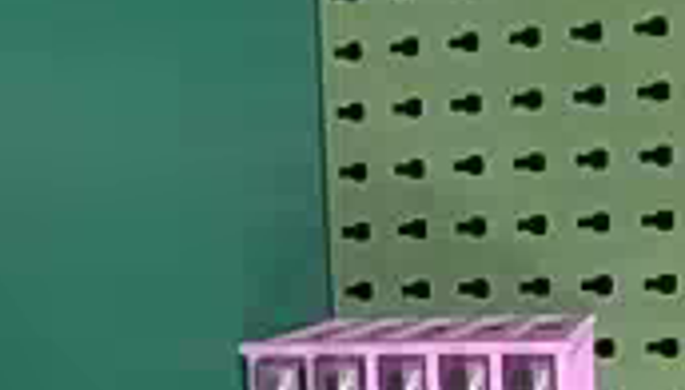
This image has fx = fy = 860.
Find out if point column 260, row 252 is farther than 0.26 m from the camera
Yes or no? Yes.
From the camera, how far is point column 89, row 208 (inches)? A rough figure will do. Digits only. 19
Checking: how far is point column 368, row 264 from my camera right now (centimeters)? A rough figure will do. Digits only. 73
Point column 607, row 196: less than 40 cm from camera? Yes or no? No.
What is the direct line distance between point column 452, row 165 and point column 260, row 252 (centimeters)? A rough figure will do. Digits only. 17
